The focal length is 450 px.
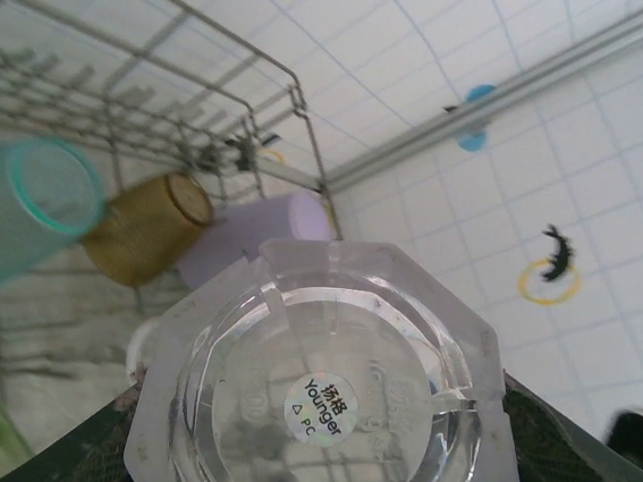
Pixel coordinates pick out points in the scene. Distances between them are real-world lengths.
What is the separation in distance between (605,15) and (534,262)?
34.5 centimetres

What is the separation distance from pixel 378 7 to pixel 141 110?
0.28m

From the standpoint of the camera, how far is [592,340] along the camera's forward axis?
617 mm

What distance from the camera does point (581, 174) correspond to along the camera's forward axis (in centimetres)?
64.6

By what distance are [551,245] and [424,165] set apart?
24.4 centimetres

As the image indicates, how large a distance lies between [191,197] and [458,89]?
1.640ft

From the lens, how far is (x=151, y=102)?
50.9 cm

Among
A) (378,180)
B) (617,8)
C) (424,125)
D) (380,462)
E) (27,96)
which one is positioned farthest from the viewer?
(378,180)

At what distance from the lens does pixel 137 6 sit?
0.40 m

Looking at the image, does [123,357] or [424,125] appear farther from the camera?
[424,125]

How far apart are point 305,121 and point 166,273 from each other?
324 mm

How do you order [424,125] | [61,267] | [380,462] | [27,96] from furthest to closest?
[424,125], [27,96], [61,267], [380,462]

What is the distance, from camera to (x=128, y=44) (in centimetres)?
43.6

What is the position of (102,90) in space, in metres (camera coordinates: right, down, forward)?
(-0.230, -0.159, 0.463)

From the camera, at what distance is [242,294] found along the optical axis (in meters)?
0.09

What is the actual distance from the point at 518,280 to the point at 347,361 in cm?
65.3

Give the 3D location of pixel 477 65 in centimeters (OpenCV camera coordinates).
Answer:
(22.1, -24.8, 62.8)

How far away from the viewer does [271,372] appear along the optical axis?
94 mm

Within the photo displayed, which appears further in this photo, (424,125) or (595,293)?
(424,125)

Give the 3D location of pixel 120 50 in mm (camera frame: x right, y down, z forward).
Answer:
(-199, -188, 435)

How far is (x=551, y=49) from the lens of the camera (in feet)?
2.08

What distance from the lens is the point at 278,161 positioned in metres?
0.74

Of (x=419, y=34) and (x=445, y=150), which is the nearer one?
(x=419, y=34)
